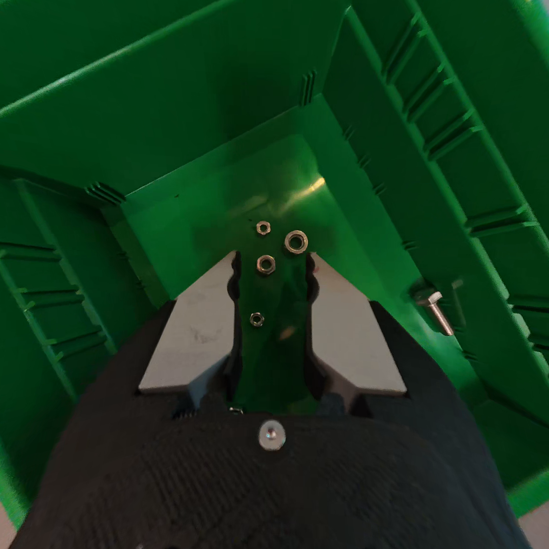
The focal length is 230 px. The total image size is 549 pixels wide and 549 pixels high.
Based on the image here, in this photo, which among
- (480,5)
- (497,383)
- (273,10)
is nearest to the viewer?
(480,5)

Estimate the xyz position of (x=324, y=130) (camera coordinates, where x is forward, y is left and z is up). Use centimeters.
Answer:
(17.0, -3.7, 10.7)

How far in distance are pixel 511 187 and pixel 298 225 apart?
0.361 ft

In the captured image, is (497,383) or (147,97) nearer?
(147,97)

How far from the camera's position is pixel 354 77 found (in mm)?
137

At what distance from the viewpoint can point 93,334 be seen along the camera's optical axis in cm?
11.2

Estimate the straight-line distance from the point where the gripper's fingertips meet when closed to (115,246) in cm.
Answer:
11.0

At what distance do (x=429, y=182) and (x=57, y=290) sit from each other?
0.195 metres

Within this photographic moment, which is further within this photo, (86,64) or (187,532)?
(86,64)

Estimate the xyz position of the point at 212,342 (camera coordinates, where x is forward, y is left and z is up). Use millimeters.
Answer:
(75, 20, -22)

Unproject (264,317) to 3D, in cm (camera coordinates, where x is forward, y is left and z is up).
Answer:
(16.8, 0.7, -3.2)

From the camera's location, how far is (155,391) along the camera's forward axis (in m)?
0.062

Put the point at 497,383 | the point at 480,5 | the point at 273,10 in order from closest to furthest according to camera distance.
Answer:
1. the point at 480,5
2. the point at 273,10
3. the point at 497,383

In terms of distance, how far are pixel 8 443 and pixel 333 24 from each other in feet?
0.734

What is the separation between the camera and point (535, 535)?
17.6cm

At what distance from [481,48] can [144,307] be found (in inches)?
8.25

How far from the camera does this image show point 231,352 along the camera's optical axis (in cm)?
7.2

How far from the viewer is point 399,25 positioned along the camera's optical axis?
0.105 metres

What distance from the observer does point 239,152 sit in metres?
0.168

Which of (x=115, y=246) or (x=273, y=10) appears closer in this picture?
(x=273, y=10)

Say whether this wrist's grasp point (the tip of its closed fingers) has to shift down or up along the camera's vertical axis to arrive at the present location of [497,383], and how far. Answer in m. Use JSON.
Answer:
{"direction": "down", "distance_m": 0.088}

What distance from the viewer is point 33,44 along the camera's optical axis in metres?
0.080

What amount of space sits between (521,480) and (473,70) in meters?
0.205

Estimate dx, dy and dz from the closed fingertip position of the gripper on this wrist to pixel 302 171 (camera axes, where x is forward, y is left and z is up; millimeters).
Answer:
(17, -21, 62)

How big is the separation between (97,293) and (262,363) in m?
0.111

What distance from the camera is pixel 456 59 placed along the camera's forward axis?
9.4cm

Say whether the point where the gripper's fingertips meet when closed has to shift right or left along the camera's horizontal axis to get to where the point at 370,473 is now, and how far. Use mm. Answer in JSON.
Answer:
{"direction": "right", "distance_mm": 19}
